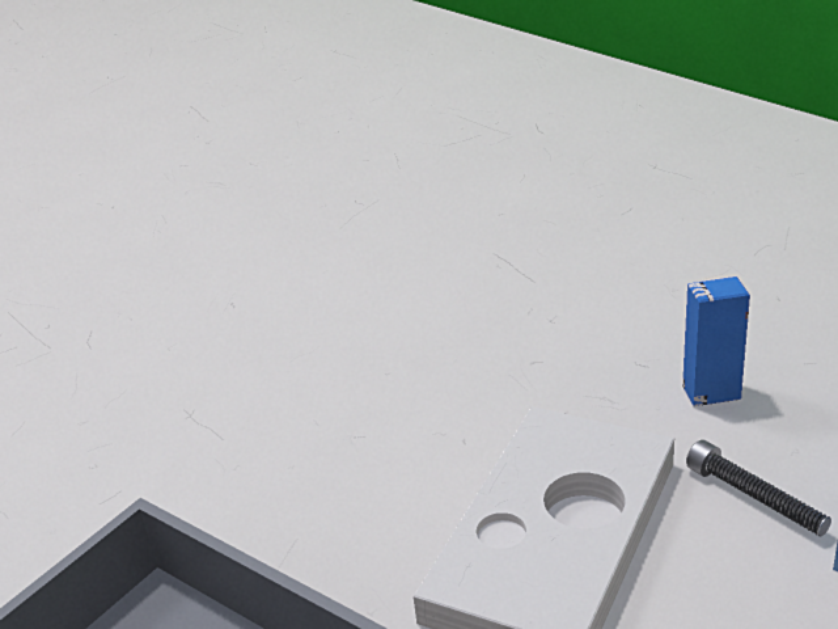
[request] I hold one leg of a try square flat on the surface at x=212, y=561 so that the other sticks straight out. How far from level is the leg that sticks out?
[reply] 0 degrees
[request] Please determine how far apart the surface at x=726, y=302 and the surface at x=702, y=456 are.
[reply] 0.061 meters
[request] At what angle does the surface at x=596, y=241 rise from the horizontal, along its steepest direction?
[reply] 0 degrees
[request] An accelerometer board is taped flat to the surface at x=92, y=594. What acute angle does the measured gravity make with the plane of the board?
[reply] 0 degrees
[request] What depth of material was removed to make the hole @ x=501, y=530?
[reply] 0.004 meters
